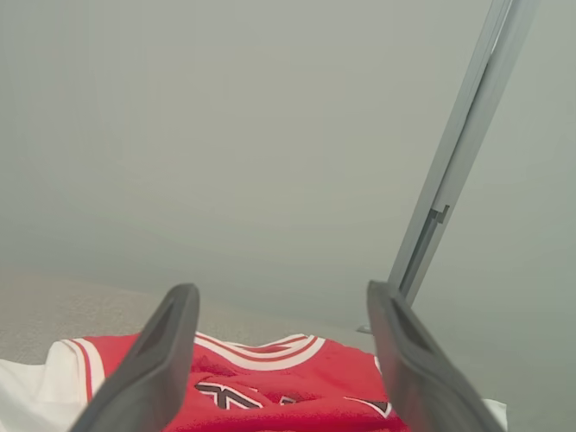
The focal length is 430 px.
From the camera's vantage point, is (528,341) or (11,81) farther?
(528,341)

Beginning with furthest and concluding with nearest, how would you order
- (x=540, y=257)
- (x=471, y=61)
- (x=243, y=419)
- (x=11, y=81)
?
(x=540, y=257), (x=471, y=61), (x=11, y=81), (x=243, y=419)

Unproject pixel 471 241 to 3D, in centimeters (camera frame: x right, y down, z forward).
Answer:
(33.6, 4.8, 78.9)

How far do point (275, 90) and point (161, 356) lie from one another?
2.045 feet

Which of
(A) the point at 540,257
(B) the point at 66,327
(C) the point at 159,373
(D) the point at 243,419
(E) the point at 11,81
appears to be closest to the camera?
(C) the point at 159,373

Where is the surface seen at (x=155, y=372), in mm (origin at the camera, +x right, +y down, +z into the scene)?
(-24, 29, 78)

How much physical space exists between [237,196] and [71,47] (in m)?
0.32

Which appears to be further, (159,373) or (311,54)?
(311,54)

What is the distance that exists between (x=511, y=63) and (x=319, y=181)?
36.4 centimetres

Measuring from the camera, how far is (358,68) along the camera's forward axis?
2.203ft

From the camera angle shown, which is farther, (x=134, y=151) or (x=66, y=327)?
(x=134, y=151)

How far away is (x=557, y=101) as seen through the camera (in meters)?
0.72

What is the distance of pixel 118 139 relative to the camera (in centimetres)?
65.8

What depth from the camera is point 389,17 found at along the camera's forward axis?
65.4 cm

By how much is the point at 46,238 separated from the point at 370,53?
58.9 centimetres

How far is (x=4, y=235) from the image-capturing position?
0.68 metres

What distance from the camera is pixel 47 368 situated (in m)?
0.29

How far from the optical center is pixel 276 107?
67.3 cm

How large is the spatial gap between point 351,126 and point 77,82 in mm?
415

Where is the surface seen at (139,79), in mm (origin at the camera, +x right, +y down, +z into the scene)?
(-217, -198, 636)

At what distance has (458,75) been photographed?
69.4cm

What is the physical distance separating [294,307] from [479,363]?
1.144 ft

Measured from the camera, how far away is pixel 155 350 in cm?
8.3
